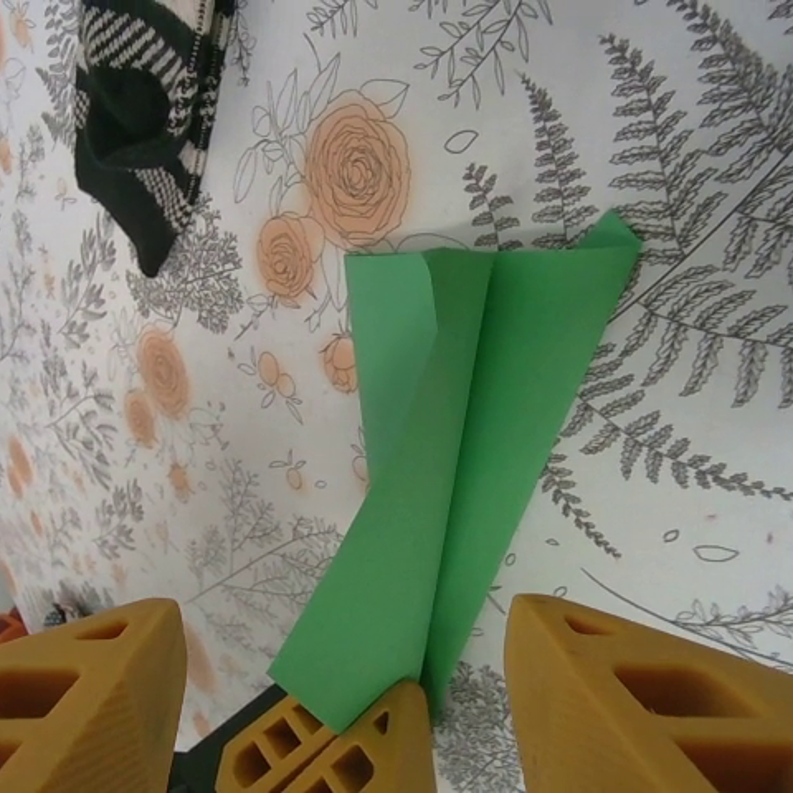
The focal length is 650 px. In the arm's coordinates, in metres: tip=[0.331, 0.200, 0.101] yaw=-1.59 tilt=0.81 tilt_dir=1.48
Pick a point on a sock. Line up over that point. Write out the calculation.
Sock: at (151, 53)
Where the gripper would land: (619, 437)
Error right in the picture ≈ -0.158 m
Error up in the picture ≈ 0.088 m
Picture right, in the arm's axes = (cos(yaw), sin(yaw)) = (cos(-1.59), sin(-1.59)) = (-0.019, -1.000)
Picture up, in the arm's axes = (-sin(yaw), cos(yaw)) = (1.000, -0.019)
Move = error right × picture right + error up × picture up = -0.158 × (-0.019, -1.000) + 0.088 × (1.000, -0.019) = (0.091, 0.156) m
Goal = tip + move = (0.331, 0.200) + (0.091, 0.156) = (0.422, 0.356) m
Length of the move = √(0.091² + 0.156²) = 0.181 m
Lined up before moving (within 0.02 m)? 0.181 ≥ 0.02, so no
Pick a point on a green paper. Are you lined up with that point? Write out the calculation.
Green paper: at (474, 342)
Where the gripper would land: (619, 437)
Error right in the picture ≈ -0.028 m
Error up in the picture ≈ 0.020 m
Picture right, in the arm's axes = (cos(yaw), sin(yaw)) = (cos(-1.59), sin(-1.59)) = (-0.019, -1.000)
Picture up, in the arm's axes = (-sin(yaw), cos(yaw)) = (1.000, -0.019)
Move = error right × picture right + error up × picture up = -0.028 × (-0.019, -1.000) + 0.020 × (1.000, -0.019) = (0.021, 0.028) m
Goal = tip + move = (0.331, 0.200) + (0.021, 0.028) = (0.352, 0.228) m
Length of the move = √(0.021² + 0.028²) = 0.035 m
Lined up (within 0.02 m)? 0.035 ≥ 0.02, so no
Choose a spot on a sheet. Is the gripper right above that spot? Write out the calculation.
Sheet: at (154, 436)
Where the gripper would land: (619, 437)
Error right in the picture ≈ -0.216 m
Error up in the picture ≈ -0.074 m
Picture right, in the arm's axes = (cos(yaw), sin(yaw)) = (cos(-1.59), sin(-1.59)) = (-0.019, -1.000)
Picture up, in the arm's axes = (-sin(yaw), cos(yaw)) = (1.000, -0.019)
Move = error right × picture right + error up × picture up = -0.216 × (-0.019, -1.000) + (-0.074) × (1.000, -0.019) = (-0.070, 0.217) m
Goal = tip + move = (0.331, 0.200) + (-0.070, 0.217) = (0.261, 0.417) m
Length of the move = √((-0.070)² + 0.217²) = 0.228 m
Lined up (within 0.02 m)? 0.228 ≥ 0.02, so no
